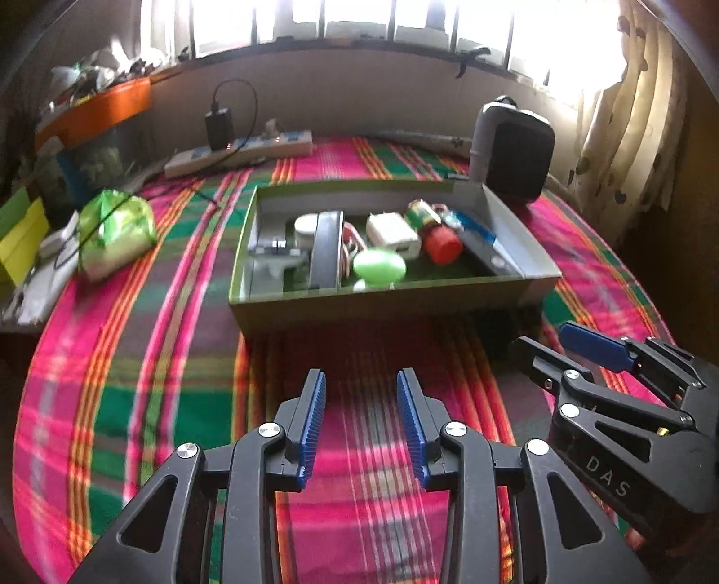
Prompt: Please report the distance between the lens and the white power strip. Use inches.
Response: around 14.0 inches

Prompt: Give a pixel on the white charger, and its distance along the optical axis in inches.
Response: (x=392, y=233), 8.3 inches

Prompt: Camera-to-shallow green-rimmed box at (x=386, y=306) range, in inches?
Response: around 6.5 inches

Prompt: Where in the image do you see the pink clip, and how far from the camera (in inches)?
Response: not in the image

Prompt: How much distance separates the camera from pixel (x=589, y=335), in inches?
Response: around 4.8 inches

